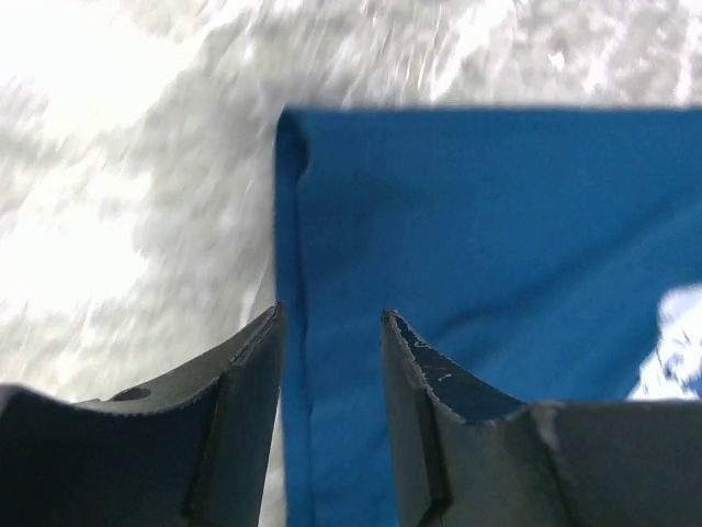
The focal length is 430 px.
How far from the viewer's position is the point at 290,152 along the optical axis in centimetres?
18.0

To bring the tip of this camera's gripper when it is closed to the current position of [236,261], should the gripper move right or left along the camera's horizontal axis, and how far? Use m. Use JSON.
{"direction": "left", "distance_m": 0.044}

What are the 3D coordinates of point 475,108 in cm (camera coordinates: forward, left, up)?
(20.1, -5.9, 7.4)

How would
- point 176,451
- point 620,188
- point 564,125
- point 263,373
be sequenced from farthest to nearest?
point 620,188 → point 564,125 → point 263,373 → point 176,451

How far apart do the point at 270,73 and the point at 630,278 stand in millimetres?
250

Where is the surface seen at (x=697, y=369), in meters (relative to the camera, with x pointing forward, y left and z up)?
(0.336, -0.275, -0.081)

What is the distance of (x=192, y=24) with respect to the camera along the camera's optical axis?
0.155m

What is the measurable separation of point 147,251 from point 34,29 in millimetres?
84

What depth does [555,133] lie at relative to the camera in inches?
8.45

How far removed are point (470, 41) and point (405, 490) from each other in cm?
18.5

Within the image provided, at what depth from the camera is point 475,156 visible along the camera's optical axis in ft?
0.679

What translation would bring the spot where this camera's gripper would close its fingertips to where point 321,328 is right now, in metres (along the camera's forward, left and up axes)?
(0.061, 0.008, -0.013)

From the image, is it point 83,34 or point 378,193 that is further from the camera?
point 378,193

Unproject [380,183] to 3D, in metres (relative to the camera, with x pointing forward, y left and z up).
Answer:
(0.194, -0.014, 0.037)

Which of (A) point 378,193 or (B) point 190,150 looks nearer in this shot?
(B) point 190,150

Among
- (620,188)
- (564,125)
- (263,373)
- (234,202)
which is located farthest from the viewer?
(620,188)

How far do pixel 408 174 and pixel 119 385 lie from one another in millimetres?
163

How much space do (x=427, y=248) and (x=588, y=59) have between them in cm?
12.6

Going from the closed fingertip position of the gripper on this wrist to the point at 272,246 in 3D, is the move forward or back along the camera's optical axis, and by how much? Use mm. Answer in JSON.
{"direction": "forward", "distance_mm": 45}

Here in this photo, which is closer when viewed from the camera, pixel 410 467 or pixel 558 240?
pixel 410 467

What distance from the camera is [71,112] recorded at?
0.152 meters

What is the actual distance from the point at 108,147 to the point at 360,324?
0.134m

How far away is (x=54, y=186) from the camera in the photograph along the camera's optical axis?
15.8 centimetres

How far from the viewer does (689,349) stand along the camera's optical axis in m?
0.323

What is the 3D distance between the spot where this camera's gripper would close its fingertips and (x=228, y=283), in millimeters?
66

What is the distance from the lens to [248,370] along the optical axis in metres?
0.097

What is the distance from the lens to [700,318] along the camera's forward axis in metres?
0.315
